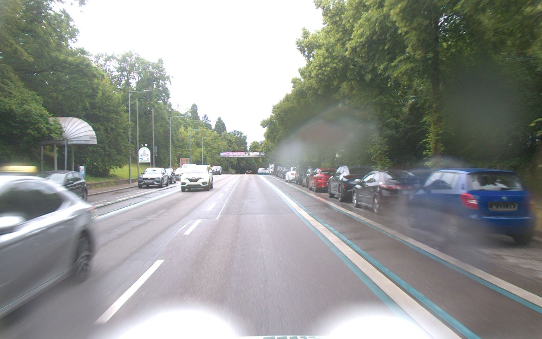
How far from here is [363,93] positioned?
2590cm

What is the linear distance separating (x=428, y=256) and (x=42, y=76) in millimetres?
37836

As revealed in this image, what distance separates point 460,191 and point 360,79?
58.3 feet

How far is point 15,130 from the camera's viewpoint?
2486cm

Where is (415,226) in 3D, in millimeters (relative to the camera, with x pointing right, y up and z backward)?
(3639, -1483, -11840)

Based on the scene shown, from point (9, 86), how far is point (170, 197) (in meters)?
11.6

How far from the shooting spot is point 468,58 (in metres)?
19.7

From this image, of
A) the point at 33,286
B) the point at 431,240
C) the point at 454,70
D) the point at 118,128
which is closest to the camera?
the point at 33,286

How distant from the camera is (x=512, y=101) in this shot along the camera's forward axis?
18636 millimetres

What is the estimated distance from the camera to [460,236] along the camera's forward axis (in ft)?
30.3

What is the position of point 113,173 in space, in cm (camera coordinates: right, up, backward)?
(-1641, -70, -4630)

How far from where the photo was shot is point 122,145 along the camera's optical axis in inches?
1533

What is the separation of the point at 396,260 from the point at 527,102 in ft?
46.8

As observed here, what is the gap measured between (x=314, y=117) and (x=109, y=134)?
18.1 metres

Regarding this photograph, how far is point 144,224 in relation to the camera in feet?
40.9

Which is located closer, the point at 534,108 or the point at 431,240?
the point at 431,240

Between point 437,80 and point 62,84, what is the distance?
87.8 ft

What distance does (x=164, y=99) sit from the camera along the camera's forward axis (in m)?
78.9

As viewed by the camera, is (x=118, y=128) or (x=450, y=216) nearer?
(x=450, y=216)

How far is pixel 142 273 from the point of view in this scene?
665 cm

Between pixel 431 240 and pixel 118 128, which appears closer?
pixel 431 240

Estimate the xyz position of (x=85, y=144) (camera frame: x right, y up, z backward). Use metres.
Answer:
(-12.83, 1.44, -30.74)

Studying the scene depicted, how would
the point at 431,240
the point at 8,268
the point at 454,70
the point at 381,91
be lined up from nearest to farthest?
the point at 8,268, the point at 431,240, the point at 454,70, the point at 381,91
